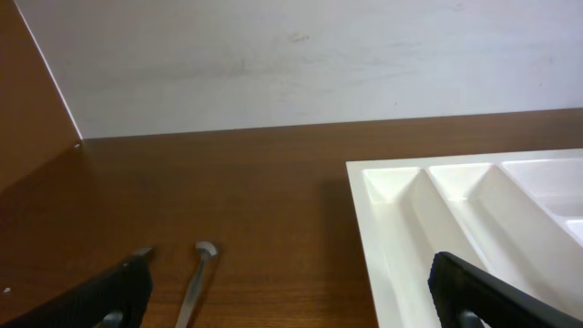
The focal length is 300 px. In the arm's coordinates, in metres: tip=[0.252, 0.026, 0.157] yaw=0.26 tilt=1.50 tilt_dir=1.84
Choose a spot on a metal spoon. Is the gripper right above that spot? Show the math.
Metal spoon: pixel (205, 247)
Going straight down, the gripper lands: below the picture
Error right in the picture ≈ -0.115 m
Error up in the picture ≈ 0.179 m
Picture right, in the arm's axes = (cos(yaw), sin(yaw)) = (cos(0.26), sin(0.26)) = (0.966, 0.257)
Picture up, in the arm's axes = (-sin(yaw), cos(yaw)) = (-0.257, 0.966)
Move = error right × picture right + error up × picture up = -0.115 × (0.966, 0.257) + 0.179 × (-0.257, 0.966) = (-0.157, 0.143) m
New position = tip + move = (0.252, 0.026) + (-0.157, 0.143) = (0.095, 0.169) m
Length of the move = √((-0.157)² + 0.143²) = 0.212 m
Lined up (within 0.02 m)? 0.212 ≥ 0.02, so no
